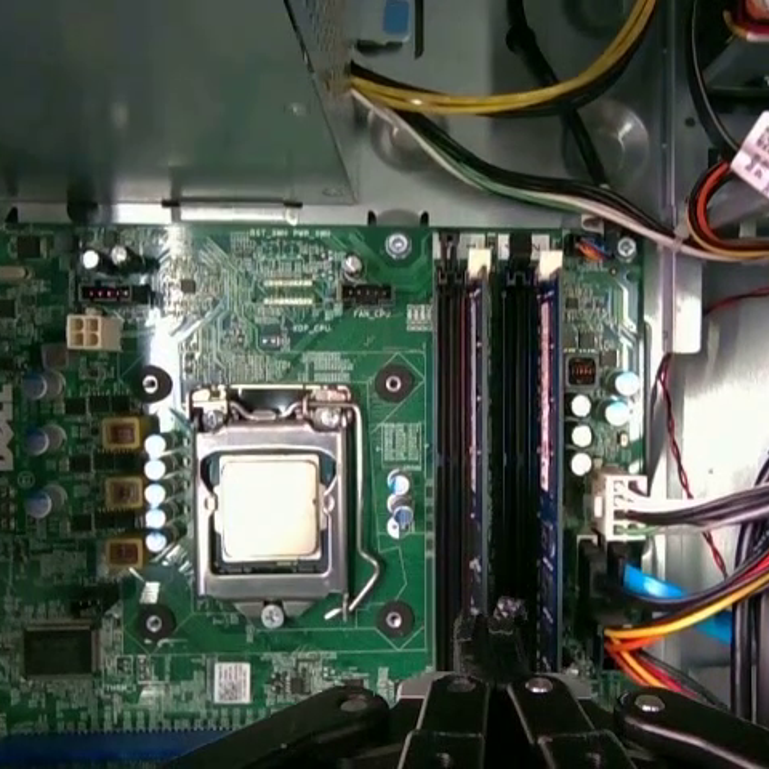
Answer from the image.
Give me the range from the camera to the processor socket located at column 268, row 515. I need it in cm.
19.4 centimeters
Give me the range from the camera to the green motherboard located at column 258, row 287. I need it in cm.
19.8 centimeters
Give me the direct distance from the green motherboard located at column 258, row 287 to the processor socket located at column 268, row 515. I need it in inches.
2.8 inches
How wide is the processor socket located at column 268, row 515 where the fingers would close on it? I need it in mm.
31 millimeters
